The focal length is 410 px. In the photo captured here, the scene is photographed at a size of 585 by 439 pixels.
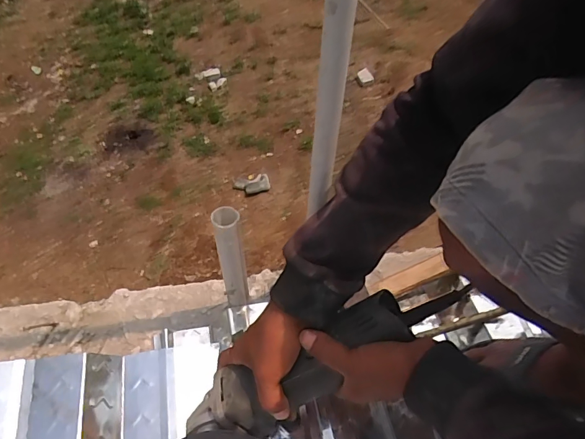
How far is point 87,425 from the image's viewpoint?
0.459m

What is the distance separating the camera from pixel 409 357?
358 millimetres

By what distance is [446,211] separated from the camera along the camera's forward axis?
0.240 m

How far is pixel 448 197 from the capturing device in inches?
9.57

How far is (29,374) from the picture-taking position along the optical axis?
1.530 feet

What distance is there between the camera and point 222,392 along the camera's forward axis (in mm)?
419

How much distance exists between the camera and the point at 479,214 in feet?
0.740

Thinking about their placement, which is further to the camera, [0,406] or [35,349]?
[35,349]

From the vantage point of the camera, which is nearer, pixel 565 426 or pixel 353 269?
pixel 565 426

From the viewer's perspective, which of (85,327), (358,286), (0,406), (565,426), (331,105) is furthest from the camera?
(85,327)

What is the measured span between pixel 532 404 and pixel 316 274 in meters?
0.183

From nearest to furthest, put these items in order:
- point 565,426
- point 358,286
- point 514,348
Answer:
1. point 565,426
2. point 358,286
3. point 514,348

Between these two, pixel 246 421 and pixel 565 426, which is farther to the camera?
pixel 246 421

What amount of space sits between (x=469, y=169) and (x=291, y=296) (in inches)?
7.98

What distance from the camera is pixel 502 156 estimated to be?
22.1 cm

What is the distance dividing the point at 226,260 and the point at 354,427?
247 mm

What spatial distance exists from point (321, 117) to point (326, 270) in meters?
0.134

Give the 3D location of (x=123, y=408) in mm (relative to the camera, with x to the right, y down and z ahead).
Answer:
(-215, 241, 492)

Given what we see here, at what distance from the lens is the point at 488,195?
0.732ft

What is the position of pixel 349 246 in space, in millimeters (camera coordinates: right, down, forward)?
(50, 25, 379)

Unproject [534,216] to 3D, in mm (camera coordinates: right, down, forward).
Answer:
(115, -1, 210)

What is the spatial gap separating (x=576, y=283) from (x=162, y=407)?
45.7 cm

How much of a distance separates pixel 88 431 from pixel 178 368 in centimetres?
12.7
